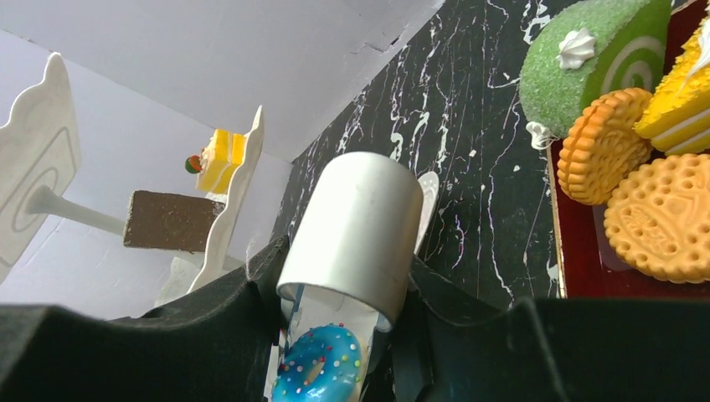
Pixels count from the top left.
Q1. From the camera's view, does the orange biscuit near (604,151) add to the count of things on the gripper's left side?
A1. no

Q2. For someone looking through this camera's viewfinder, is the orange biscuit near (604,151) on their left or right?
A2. right

